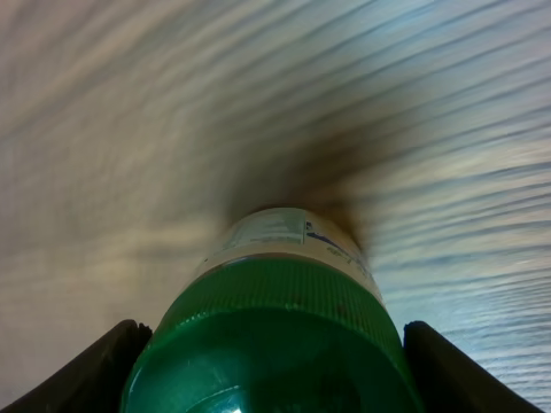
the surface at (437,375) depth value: 74 mm
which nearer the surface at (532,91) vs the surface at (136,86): The surface at (532,91)
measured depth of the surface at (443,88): 130 mm
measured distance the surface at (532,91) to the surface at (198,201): 132 mm
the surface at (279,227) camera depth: 120 mm
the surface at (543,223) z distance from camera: 135 mm
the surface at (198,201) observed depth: 161 mm
